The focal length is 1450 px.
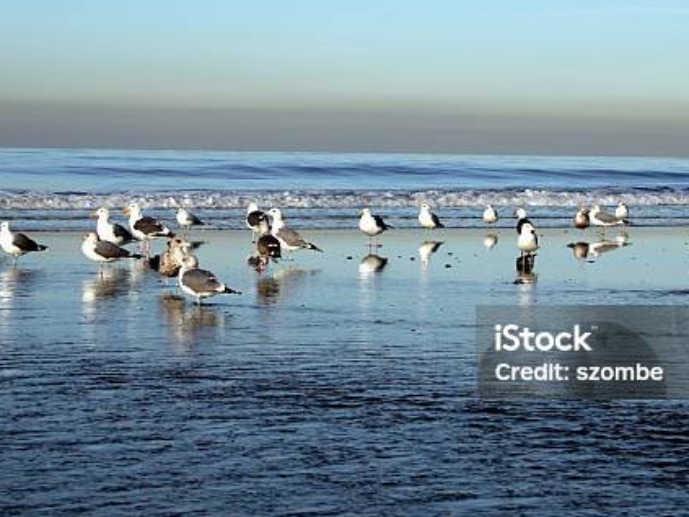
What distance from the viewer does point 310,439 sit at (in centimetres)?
1061

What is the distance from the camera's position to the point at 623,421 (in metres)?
11.3

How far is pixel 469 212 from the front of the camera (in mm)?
48697

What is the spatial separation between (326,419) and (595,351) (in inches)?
187

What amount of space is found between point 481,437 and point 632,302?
979 cm

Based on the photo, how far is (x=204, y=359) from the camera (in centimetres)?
1466

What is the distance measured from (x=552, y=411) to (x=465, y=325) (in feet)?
19.1

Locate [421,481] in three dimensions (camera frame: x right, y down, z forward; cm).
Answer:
(49, 143, 933)

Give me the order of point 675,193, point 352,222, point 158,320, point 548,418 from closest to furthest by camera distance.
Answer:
point 548,418, point 158,320, point 352,222, point 675,193

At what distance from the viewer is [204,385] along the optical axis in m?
13.0

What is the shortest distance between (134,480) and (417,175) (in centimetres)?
7093

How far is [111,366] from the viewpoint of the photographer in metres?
14.1

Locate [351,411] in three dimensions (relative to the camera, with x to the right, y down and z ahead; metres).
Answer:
(0.05, 1.23, 11.67)

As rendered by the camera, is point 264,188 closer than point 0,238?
No

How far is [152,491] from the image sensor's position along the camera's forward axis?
906cm

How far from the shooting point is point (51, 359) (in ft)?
47.3

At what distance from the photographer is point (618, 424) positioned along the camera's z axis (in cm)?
1120

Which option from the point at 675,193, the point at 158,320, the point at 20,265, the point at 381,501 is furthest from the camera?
the point at 675,193

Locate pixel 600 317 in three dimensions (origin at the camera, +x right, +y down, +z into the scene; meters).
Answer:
(3.21, 0.74, 18.19)

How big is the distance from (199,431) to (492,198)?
4672 centimetres

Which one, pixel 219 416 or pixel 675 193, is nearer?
pixel 219 416

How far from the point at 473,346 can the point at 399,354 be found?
1107mm

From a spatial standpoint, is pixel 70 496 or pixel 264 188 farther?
pixel 264 188
